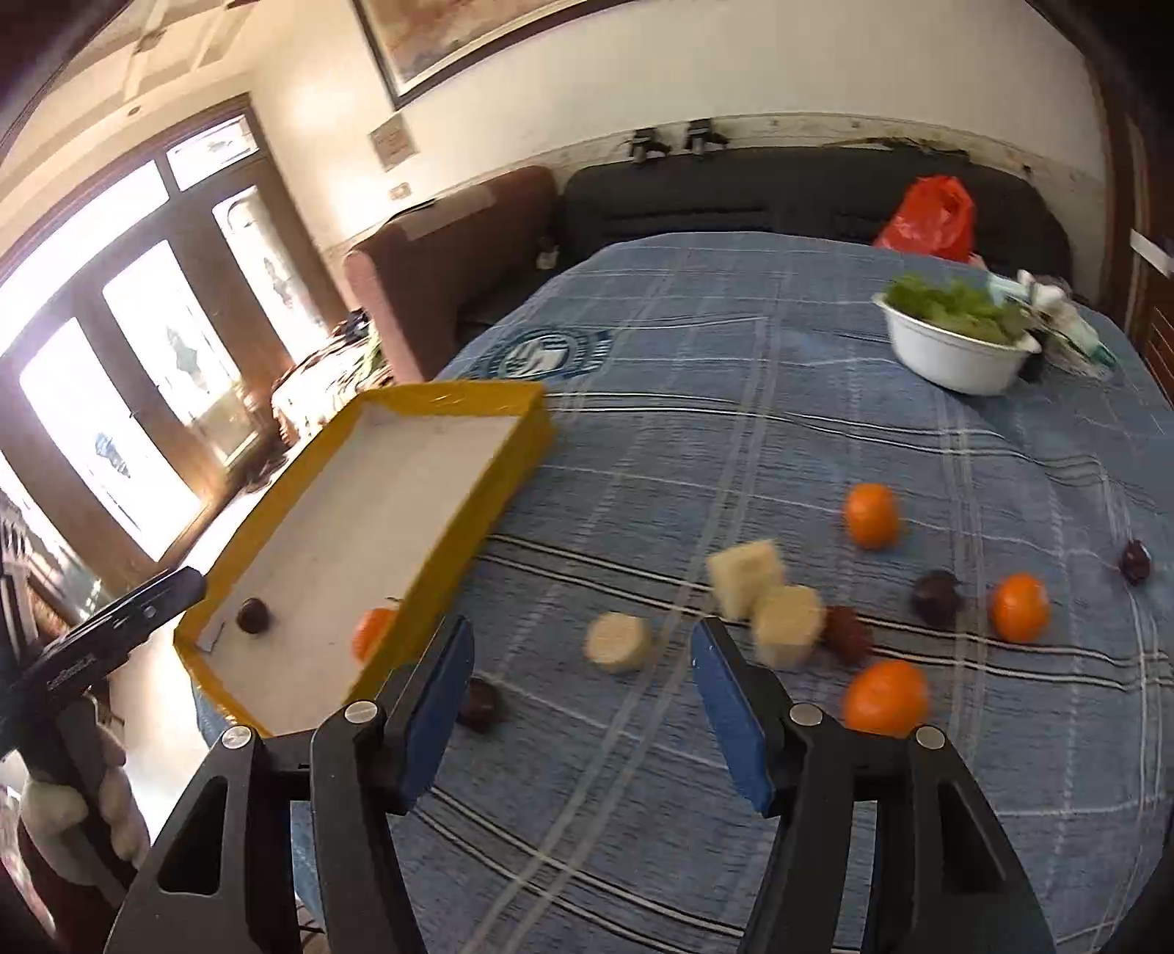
> The orange at (x=886, y=700) vs the yellow-rimmed tray, which is nearer the lens?
orange
> open gripper how much for the pale round cane chunk at (x=617, y=641) (centimetres)?
3.1
> Between the yellow-rimmed tray at (x=385, y=508) and the orange at (x=886, y=700), how far is it (centimetres)?
35.7
> Quick one: depth of the pale round cane chunk at (x=617, y=641) (centimetres)?
20.6
